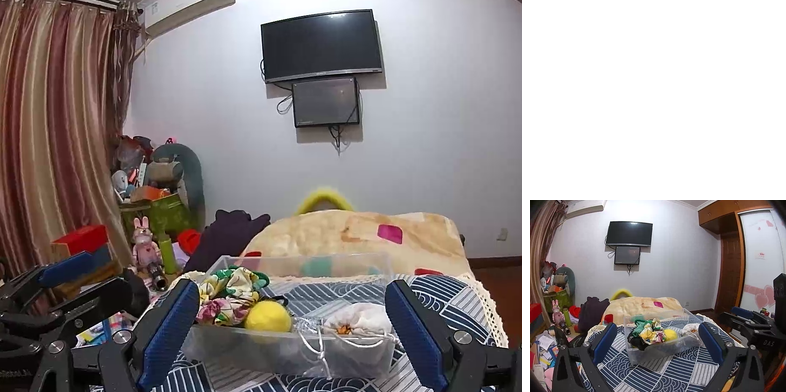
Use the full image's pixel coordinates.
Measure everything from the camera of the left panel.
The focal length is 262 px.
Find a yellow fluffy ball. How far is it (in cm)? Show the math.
Position in the image: (269, 316)
Edge pixels: (247, 315), (291, 317)
Span in the image = √((291 - 247)² + (317 - 315)²) = 44 px
Actual span ≈ 4.4 cm
Depth = focal length · actual span / span in the image = 262 · 4.4 / 44 = 26.2 cm
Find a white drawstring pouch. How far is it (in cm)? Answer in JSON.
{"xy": [357, 322], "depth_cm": 21.6}
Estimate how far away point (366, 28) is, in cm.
121.6
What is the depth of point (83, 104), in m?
1.291
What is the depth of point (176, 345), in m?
0.084
